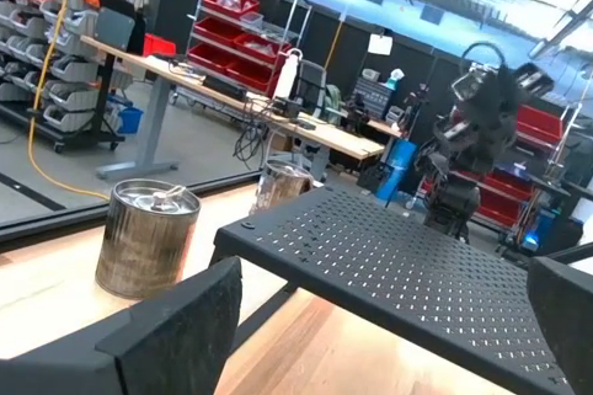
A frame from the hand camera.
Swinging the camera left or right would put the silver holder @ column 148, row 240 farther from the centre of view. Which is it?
right
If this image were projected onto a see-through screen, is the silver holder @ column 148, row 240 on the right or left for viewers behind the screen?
right
